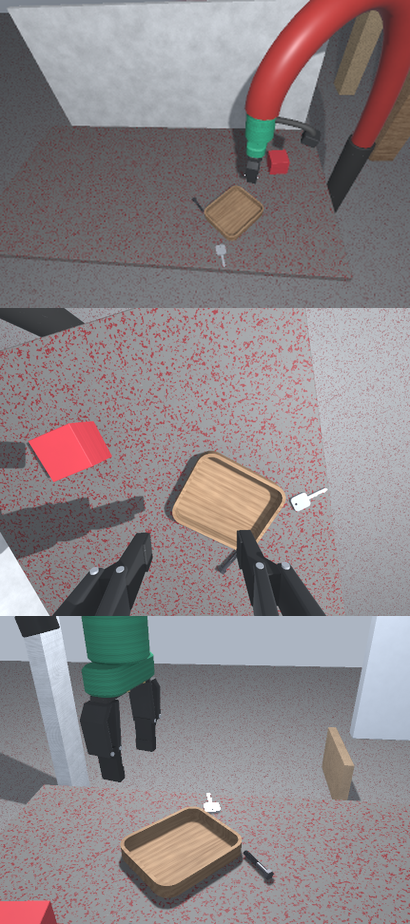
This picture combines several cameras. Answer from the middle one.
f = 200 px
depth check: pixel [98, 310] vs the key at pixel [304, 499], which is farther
Pixel [98, 310].

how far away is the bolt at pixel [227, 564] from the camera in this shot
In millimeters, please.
350 millimeters.

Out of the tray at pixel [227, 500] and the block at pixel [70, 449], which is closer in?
The block.

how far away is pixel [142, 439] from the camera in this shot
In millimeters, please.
306 millimeters.

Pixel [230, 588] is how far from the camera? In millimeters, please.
375 millimeters.

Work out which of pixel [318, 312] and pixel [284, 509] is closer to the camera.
Pixel [284, 509].

